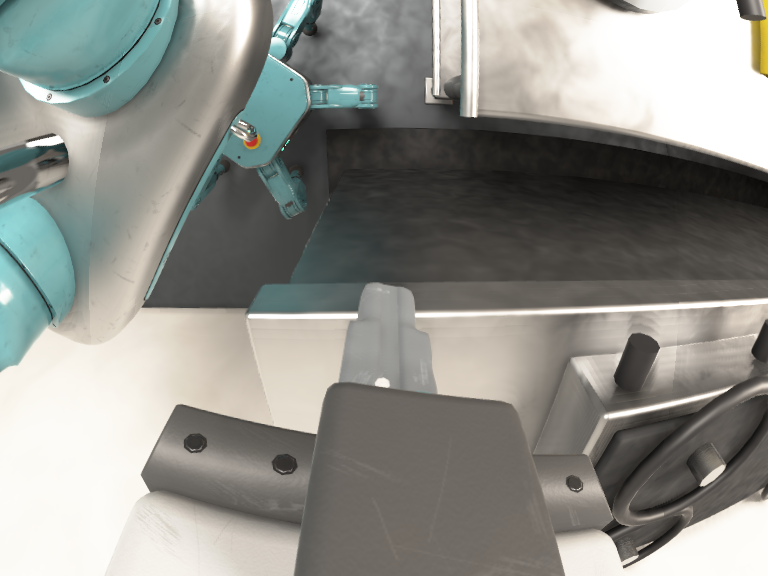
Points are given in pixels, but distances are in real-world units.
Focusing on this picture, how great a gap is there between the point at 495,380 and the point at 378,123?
0.94 m

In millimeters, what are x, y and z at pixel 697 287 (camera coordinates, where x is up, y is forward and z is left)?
(1, 394, -435)

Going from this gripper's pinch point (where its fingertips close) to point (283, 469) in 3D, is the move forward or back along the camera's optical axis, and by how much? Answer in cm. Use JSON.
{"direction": "back", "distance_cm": 9.7}

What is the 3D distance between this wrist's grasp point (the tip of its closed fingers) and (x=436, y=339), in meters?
0.22

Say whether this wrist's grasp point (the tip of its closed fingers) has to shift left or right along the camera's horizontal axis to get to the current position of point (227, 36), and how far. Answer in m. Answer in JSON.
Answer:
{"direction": "left", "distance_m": 0.117}

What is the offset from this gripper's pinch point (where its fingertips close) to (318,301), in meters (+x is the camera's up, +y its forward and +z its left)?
(-0.003, 0.220, 0.066)

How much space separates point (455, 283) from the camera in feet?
1.34

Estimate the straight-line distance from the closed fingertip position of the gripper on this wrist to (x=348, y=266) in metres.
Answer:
0.35

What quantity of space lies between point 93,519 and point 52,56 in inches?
36.57

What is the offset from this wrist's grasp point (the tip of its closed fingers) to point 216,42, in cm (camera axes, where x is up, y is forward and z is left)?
(19.5, 6.3, 12.6)

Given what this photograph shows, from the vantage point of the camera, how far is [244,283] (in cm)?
135.2

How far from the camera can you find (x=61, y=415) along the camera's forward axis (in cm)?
82.1

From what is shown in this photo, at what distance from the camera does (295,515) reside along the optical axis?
5.4cm

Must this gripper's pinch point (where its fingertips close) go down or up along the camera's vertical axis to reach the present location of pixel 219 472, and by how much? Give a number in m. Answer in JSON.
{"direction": "down", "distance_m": 0.022}

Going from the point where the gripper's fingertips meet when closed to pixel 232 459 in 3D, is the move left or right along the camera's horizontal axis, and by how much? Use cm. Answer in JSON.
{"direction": "left", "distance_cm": 2.7}

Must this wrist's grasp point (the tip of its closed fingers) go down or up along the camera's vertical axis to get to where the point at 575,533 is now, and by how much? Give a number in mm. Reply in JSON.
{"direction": "down", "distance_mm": 38}

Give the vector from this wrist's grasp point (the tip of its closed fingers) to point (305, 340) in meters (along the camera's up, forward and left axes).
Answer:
(-0.043, 0.214, 0.079)

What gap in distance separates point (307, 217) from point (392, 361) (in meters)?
1.18

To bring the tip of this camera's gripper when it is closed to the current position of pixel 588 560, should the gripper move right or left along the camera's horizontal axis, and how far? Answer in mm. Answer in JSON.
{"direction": "right", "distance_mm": 39}

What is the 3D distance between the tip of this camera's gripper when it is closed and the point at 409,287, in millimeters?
247
